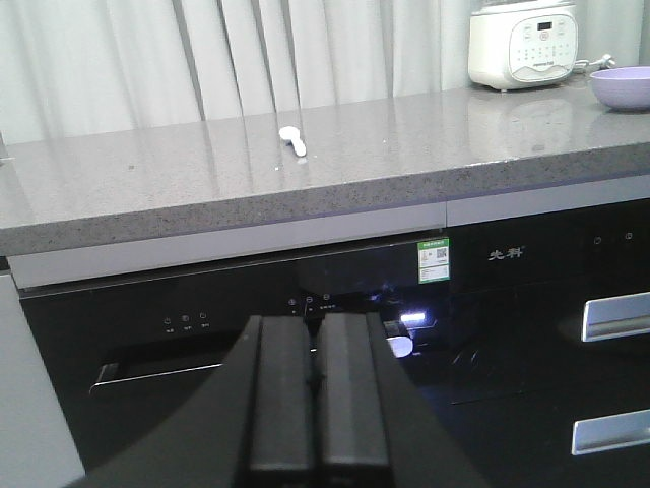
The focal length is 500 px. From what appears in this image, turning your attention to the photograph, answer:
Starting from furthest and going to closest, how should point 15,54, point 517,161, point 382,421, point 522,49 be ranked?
1. point 15,54
2. point 522,49
3. point 517,161
4. point 382,421

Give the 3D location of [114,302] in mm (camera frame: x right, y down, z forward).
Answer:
(-271, 110, 689)

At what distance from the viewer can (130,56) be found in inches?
47.23

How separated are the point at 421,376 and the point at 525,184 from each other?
333mm

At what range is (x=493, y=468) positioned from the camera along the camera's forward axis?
2.850ft

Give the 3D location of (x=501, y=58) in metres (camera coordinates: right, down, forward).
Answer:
(0.401, -0.349, 1.079)

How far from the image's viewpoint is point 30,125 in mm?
1230

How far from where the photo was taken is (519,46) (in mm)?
1054

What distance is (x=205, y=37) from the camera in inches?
46.45

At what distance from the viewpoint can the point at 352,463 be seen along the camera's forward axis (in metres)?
0.072

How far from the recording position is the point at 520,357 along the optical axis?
2.619ft

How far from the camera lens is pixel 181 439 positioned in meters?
0.073

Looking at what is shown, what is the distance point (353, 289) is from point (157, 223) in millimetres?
286

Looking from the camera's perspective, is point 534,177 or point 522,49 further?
point 522,49

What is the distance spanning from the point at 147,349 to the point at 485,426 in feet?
1.829

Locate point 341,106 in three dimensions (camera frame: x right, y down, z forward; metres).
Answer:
(0.070, -0.283, 1.226)

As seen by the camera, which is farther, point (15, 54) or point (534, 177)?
point (15, 54)

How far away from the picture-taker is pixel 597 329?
31.21 inches

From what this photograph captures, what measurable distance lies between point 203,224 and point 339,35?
2.451 ft

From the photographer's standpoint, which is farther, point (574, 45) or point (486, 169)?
point (574, 45)

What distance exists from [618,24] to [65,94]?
1357 millimetres

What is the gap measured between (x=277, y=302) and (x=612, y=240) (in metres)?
0.498

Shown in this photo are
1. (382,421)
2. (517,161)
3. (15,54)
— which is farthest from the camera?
(15,54)
